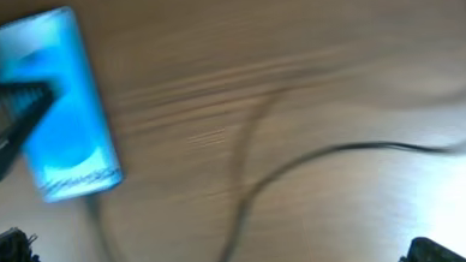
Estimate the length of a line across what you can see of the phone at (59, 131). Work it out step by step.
Actual span ≈ 15.9 cm
Edges: (25, 18), (79, 195)
Span in the image = sqrt((79 - 25)^2 + (195 - 18)^2) = 185 px
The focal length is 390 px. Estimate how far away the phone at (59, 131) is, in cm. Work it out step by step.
Distance = focal length * actual span / span in the image = 390 * 15.9 / 185 = 33.5 cm
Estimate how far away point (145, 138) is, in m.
0.342
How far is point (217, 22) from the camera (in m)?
0.318
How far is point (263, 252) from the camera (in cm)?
35.2
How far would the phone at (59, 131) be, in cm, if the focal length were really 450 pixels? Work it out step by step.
Distance = focal length * actual span / span in the image = 450 * 15.9 / 185 = 38.7 cm
